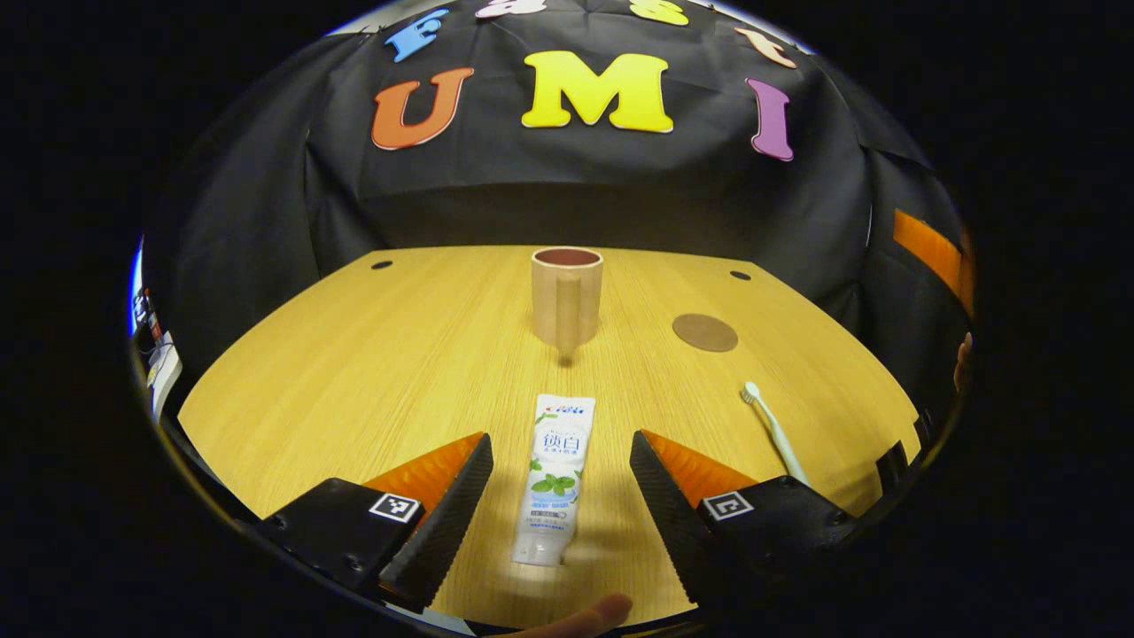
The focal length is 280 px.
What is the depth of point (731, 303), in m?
0.403
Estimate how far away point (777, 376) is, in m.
0.255
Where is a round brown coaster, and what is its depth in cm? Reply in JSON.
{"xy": [702, 330], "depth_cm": 32.9}
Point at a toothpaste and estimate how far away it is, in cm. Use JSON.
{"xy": [564, 413], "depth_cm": 21.1}
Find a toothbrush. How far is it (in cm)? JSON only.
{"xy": [749, 392], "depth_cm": 22.3}
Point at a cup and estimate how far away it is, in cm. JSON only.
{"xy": [561, 320], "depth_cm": 25.4}
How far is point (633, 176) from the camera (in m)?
0.503
